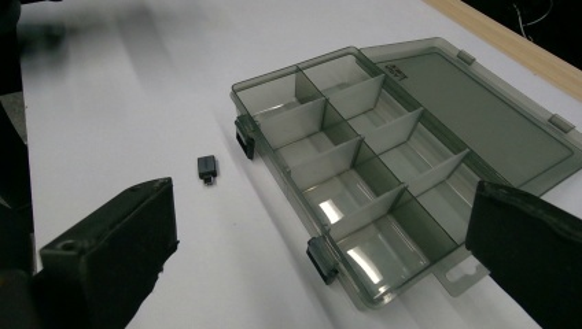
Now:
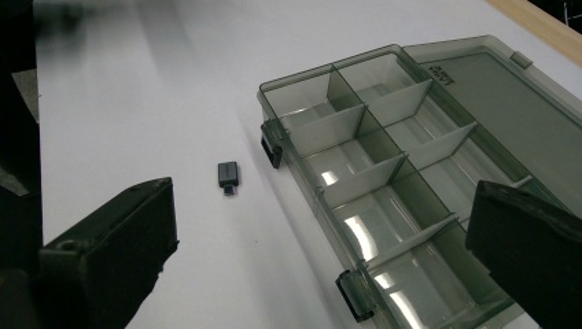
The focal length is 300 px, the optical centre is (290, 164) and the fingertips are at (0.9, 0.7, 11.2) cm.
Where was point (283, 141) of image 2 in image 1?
[254, 133]
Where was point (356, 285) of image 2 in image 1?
[321, 248]
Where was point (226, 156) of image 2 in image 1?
[204, 151]
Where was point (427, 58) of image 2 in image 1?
[383, 58]
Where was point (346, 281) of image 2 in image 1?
[313, 246]
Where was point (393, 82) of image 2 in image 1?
[354, 81]
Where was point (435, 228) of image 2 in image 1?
[388, 196]
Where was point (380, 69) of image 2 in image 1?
[342, 69]
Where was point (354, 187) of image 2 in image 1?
[319, 168]
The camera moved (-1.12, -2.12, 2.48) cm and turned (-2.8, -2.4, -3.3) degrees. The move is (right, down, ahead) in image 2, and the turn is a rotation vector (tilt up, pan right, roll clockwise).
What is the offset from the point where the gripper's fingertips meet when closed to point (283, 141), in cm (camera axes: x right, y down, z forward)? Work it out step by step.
Same point in image 1: (254, 133)
Lens distortion: small
Without the rotation = (254, 133) rotated by (2.8, 2.4, 3.3) degrees = (269, 117)
Parallax in y = 117 − 141 = -24 px
Pixels from centre = 117 − 164 = -47 px
Depth = (focal length × move down − pixels from centre × move ahead) / parallax = (300 × (-2.12) − (-47) × 2.48) / (-24) = (-636 − (-116.56)) / (-24) = -519.44 / (-24) = 21.6 cm
Right of the camera = (x − centre x) × depth / focal length = (283 − 290) × 21.6 / 300 = -0.5 cm
Down from the camera = (y − centre y) × depth / focal length = (141 − 164) × 21.6 / 300 = -1.7 cm
Offset = (right, down, depth) − fingertips = (-0.5, -1.7, 21.6) − (0.9, 0.7, 11.2) = (-1.4, -2.4, 10.4) cm
Between the fingers? no
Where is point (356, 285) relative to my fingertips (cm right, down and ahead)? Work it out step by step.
Same point in image 1: (321, 248)
Lens distortion: small
Without the rotation = (321, 248) rotated by (2.8, 2.4, 3.3) degrees = (329, 235)
Parallax in y = 235 − 285 = -50 px
Pixels from centre = 235 − 164 = 71 px
Depth = (focal length × move down − pixels from centre × move ahead) / parallax = (300 × (-2.12) − 71 × 2.48) / (-50) = (-636 − 176.08) / (-50) = -812.08 / (-50) = 16.2 cm
Right of the camera = (x − centre x) × depth / focal length = (356 − 290) × 16.2 / 300 = 3.6 cm
Down from the camera = (y − centre y) × depth / focal length = (285 − 164) × 16.2 / 300 = 6.5 cm
Offset = (right, down, depth) − fingertips = (3.6, 6.5, 16.2) − (0.9, 0.7, 11.2) = (2.7, 5.8, 5.0) cm
Between the fingers? no
